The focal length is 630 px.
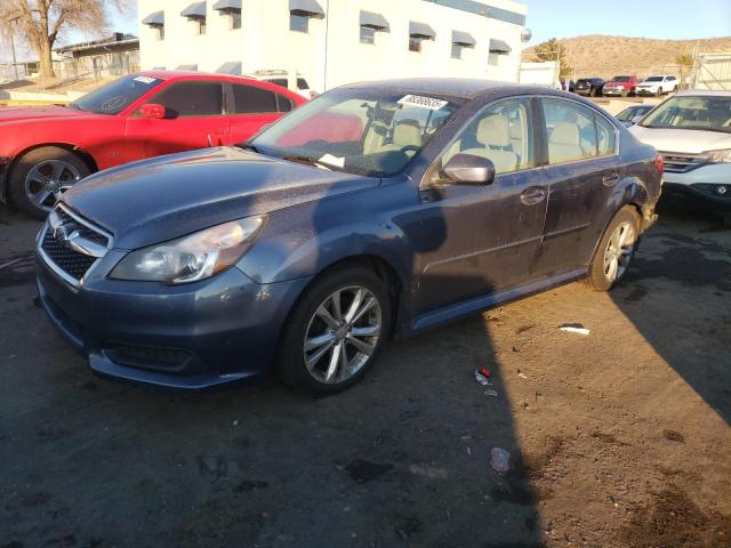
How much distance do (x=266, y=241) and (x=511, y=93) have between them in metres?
2.13

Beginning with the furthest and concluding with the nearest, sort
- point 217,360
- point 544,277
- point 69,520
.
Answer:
point 544,277, point 217,360, point 69,520

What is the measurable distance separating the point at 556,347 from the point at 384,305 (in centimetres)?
148

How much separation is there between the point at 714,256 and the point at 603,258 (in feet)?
8.10

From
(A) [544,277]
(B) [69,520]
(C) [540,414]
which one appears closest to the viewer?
(B) [69,520]

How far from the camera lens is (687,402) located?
3.63 metres

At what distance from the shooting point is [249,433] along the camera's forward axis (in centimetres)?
304

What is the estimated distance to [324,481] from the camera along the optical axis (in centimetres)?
273

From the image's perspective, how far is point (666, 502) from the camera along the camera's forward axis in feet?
9.00

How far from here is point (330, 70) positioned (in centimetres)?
3219

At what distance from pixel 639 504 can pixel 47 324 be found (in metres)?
3.57

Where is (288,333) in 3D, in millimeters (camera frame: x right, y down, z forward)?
(-373, 290, 3045)

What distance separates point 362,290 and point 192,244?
0.93 meters

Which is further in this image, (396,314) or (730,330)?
(730,330)

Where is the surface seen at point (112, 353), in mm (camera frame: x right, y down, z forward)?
(-1180, 370, 2936)

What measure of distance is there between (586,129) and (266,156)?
2.42 m

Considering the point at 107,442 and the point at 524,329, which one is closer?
the point at 107,442

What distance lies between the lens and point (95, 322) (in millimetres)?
2869

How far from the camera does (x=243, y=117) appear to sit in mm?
7703

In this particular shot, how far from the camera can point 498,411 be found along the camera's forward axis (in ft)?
11.2

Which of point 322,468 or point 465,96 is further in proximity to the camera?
point 465,96

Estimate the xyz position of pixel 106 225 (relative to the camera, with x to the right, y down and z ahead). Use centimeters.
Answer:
(-123, -23, 298)

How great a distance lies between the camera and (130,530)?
2377 millimetres
